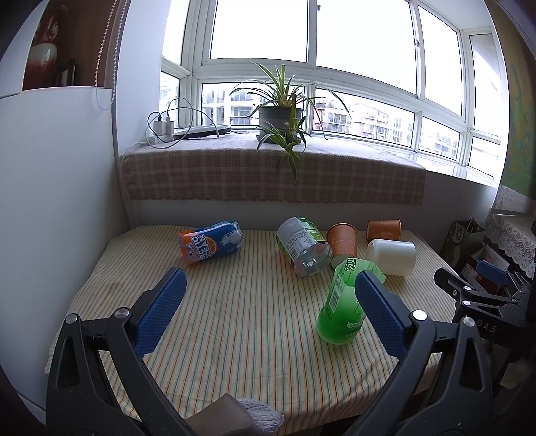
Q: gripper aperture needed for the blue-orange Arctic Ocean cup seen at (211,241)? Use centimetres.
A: Roughly 6 centimetres
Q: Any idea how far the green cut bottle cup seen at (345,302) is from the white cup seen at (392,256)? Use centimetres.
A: Roughly 21 centimetres
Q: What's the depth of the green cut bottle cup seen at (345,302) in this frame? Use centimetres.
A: Roughly 21 centimetres
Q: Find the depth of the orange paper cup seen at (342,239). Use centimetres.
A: Roughly 39 centimetres
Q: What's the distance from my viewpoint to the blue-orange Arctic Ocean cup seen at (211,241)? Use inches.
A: Roughly 15 inches
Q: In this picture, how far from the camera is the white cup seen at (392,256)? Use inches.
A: Roughly 14 inches
